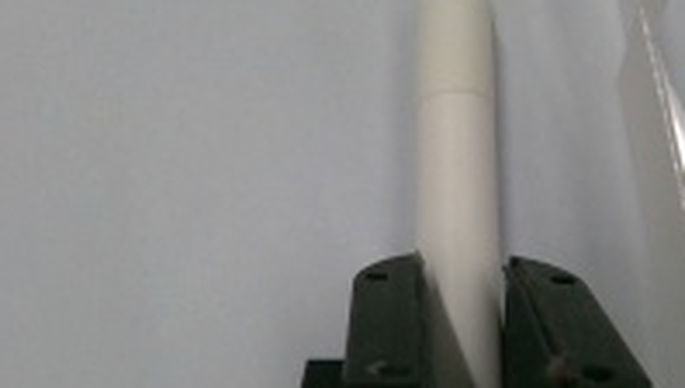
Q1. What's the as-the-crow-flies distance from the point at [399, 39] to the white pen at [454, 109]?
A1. The distance of the point at [399, 39] from the white pen at [454, 109] is about 0.038 m.

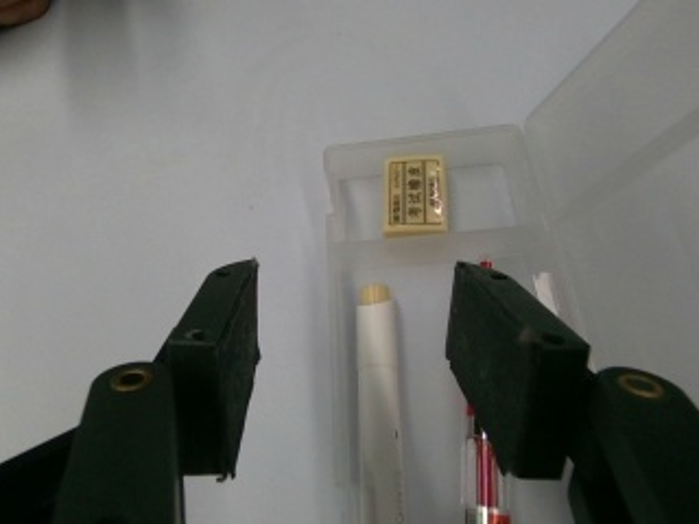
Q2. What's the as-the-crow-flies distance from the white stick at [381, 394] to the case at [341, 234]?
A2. The distance of the white stick at [381, 394] from the case at [341, 234] is about 0.063 m.

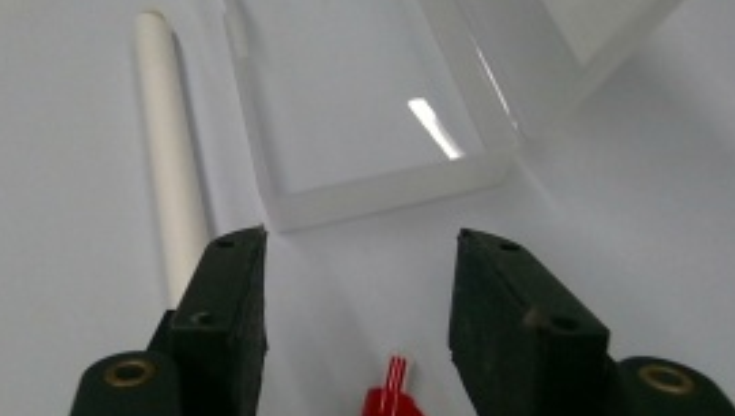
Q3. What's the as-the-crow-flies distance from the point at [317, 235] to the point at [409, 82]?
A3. The distance of the point at [317, 235] from the point at [409, 82] is about 0.063 m.

